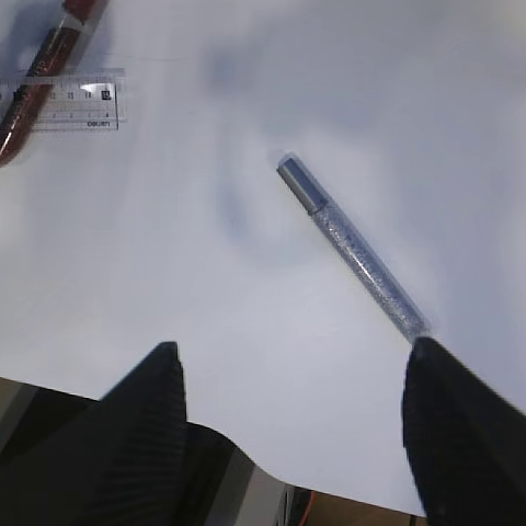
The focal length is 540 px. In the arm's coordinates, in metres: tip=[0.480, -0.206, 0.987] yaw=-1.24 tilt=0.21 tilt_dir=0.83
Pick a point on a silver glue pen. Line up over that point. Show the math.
Silver glue pen: at (354, 247)
Going straight down, the gripper lands at: (317, 209)
Offset right in the picture ≈ 0.020 m
Offset up in the picture ≈ -0.021 m
Picture right, in the arm's axes = (cos(yaw), sin(yaw)) = (cos(-1.24), sin(-1.24)) = (0.325, -0.946)
Picture up, in the arm's axes = (-sin(yaw), cos(yaw)) = (0.946, 0.325)
Move = offset right × picture right + offset up × picture up = 0.020 × (0.325, -0.946) + (-0.021) × (0.946, 0.325) = (-0.013, -0.026) m
New position = tip + move = (0.480, -0.206) + (-0.013, -0.026) = (0.467, -0.232) m
Distance to move = √((-0.013)² + (-0.026)²) = 0.029 m
Lined up before moving (within 0.02 m)? 0.029 ≥ 0.02, so no
